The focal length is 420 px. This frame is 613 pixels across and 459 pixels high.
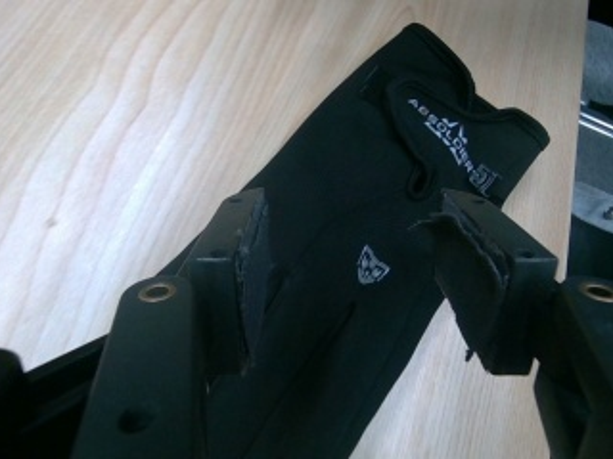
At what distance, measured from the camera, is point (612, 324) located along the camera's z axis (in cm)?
6.3

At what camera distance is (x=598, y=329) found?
6.2 centimetres

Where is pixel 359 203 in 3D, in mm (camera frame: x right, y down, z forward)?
(25, -12, 193)

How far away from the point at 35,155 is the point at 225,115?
0.09m

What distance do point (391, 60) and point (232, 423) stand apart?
0.638 ft

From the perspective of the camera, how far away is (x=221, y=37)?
23.0 cm

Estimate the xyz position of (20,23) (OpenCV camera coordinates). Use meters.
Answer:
(-0.146, -0.105, 0.216)

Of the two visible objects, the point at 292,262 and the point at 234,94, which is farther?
the point at 234,94

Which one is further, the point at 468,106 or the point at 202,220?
the point at 468,106

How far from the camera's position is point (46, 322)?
167 millimetres

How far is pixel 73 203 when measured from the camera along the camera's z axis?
18.6 centimetres

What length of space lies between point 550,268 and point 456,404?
0.12 metres

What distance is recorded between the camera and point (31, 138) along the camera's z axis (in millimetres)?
194

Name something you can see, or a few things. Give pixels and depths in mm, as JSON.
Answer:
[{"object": "glove", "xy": [366, 251], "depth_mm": 184}]

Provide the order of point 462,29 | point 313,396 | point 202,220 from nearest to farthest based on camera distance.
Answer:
point 313,396 → point 202,220 → point 462,29

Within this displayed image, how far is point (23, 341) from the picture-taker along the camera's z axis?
16.3 centimetres

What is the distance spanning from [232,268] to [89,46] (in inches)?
7.74

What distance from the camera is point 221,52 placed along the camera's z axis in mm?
226
